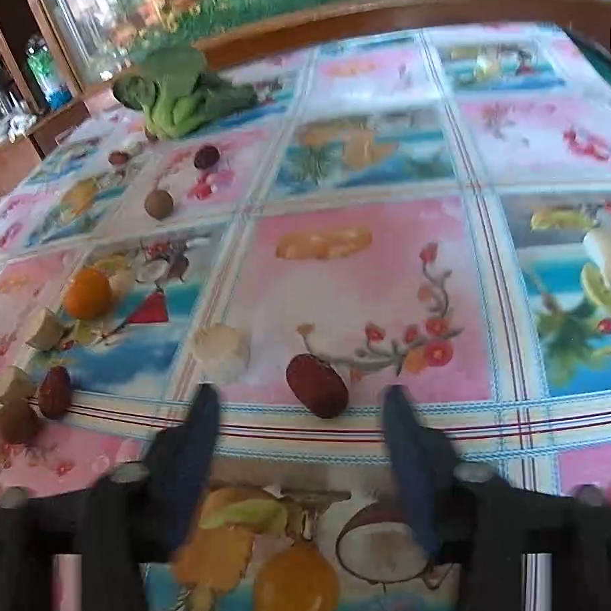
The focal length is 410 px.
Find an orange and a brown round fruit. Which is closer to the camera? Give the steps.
Orange: at (89, 297), depth ≈ 21.8 cm
Brown round fruit: at (314, 382), depth ≈ 14.9 cm
Comparison: 14.9 < 21.8
Closer: brown round fruit
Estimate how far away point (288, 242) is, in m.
0.23
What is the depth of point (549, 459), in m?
0.11
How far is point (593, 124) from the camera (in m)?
0.24
